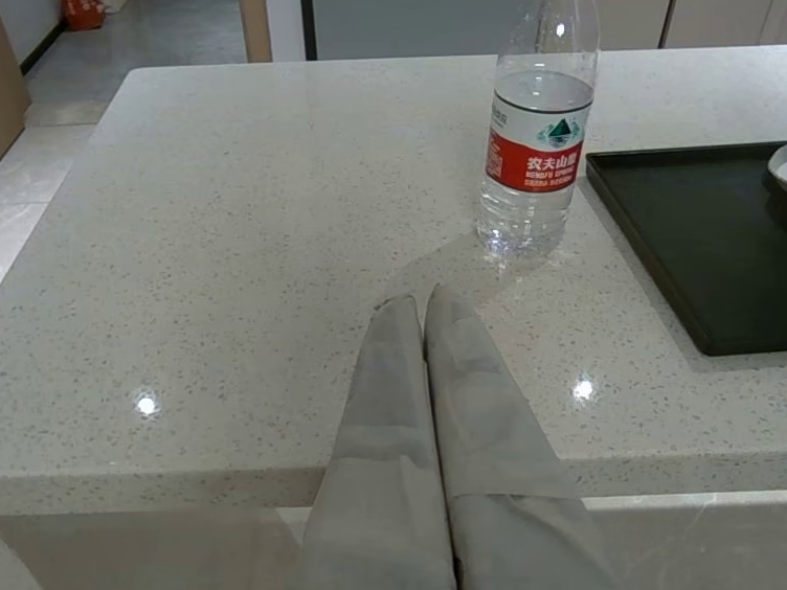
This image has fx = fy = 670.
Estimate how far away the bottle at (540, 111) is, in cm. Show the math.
Physical span: about 5.8 cm
Endpoints: (493, 105), (586, 117)
Apparent span = sqrt((586 - 493)^2 + (117 - 105)^2) = 94 px
Distance from the camera = focal length * physical span / apparent span = 670 * 5.8 / 94 = 41.3 cm
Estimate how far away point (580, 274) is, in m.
0.48
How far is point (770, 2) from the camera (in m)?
1.80
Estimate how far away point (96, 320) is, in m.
0.46
